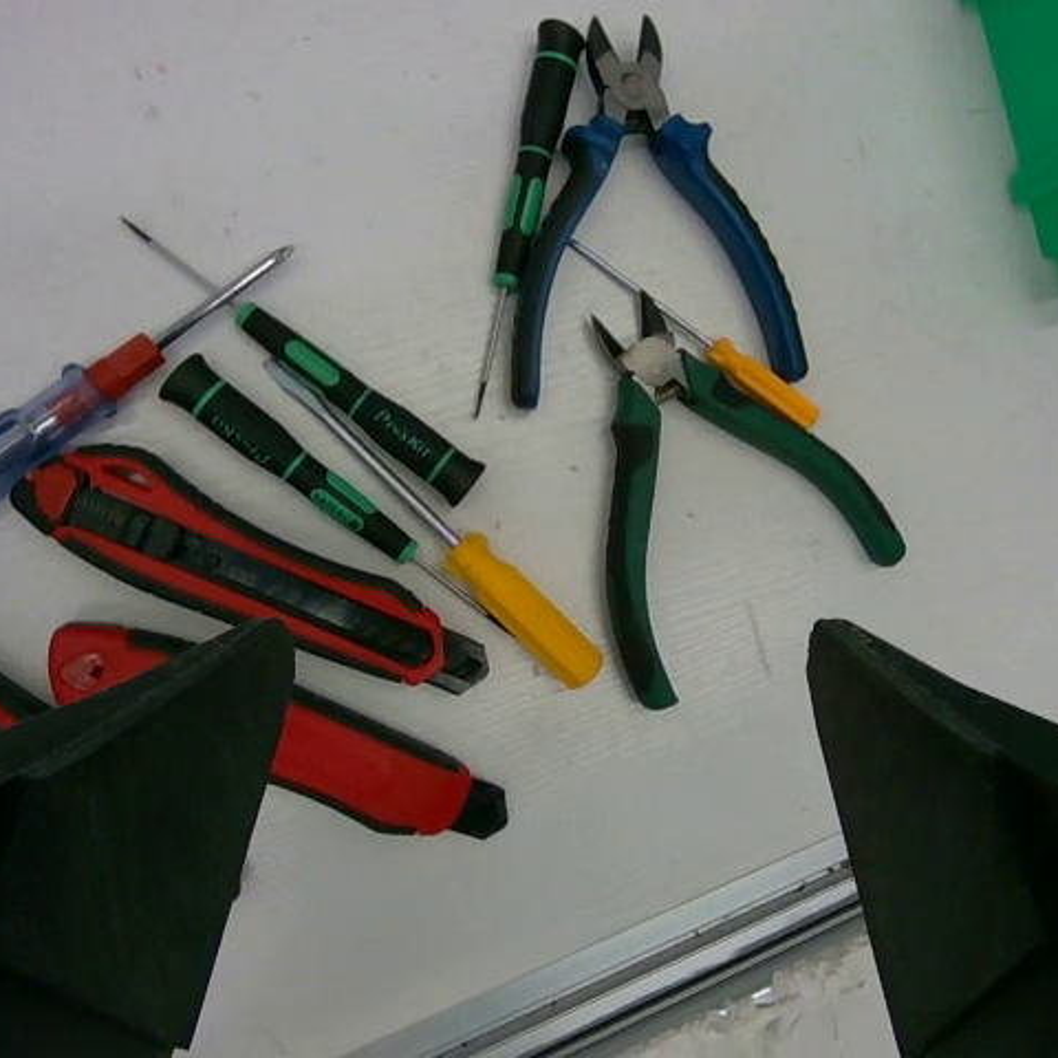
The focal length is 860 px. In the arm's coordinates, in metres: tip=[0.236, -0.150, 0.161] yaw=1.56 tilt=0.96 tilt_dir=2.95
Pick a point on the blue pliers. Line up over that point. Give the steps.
Blue pliers: at (631, 98)
Where the gripper would land: (452, 608)
Error right in the picture: about 0.062 m
Error up in the picture: about 0.186 m
Picture right, in the arm's axes = (cos(yaw), sin(yaw)) = (cos(1.56), sin(1.56)) = (0.011, 1.000)
Picture up, in the arm's axes = (-sin(yaw), cos(yaw)) = (-1.000, 0.011)
Move = error right * picture right + error up * picture up = 0.062 * (0.011, 1.000) + 0.186 * (-1.000, 0.011) = (-0.185, 0.064) m
Goal = tip + move = (0.236, -0.150) + (-0.185, 0.064) = (0.051, -0.086) m
Distance to move = sqrt((-0.185)^2 + 0.064^2) = 0.196 m
Lined up before moving (within 0.02 m)? 0.196 >= 0.02, so no
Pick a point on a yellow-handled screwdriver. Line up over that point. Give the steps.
Yellow-handled screwdriver: at (510, 596)
Where the gripper would land: (452, 608)
Error right in the picture: about 0.019 m
Error up in the picture: about 0.004 m
Picture right, in the arm's axes = (cos(yaw), sin(yaw)) = (cos(1.56), sin(1.56)) = (0.011, 1.000)
Picture up, in the arm's axes = (-sin(yaw), cos(yaw)) = (-1.000, 0.011)
Move = error right * picture right + error up * picture up = 0.019 * (0.011, 1.000) + 0.004 * (-1.000, 0.011) = (-0.004, 0.019) m
Goal = tip + move = (0.236, -0.150) + (-0.004, 0.019) = (0.232, -0.131) m
Distance to move = sqrt((-0.004)^2 + 0.019^2) = 0.019 m
Lined up before moving (within 0.02 m)? 0.019 < 0.02, so yes
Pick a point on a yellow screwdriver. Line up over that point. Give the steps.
Yellow screwdriver: at (748, 373)
Where the gripper would land: (452, 608)
Error right in the picture: about 0.111 m
Error up in the picture: about 0.088 m
Picture right, in the arm's axes = (cos(yaw), sin(yaw)) = (cos(1.56), sin(1.56)) = (0.011, 1.000)
Picture up, in the arm's axes = (-sin(yaw), cos(yaw)) = (-1.000, 0.011)
Move = error right * picture right + error up * picture up = 0.111 * (0.011, 1.000) + 0.088 * (-1.000, 0.011) = (-0.087, 0.112) m
Goal = tip + move = (0.236, -0.150) + (-0.087, 0.112) = (0.149, -0.038) m
Distance to move = sqrt((-0.087)^2 + 0.112^2) = 0.142 m
Lined up before moving (within 0.02 m)? 0.142 >= 0.02, so no
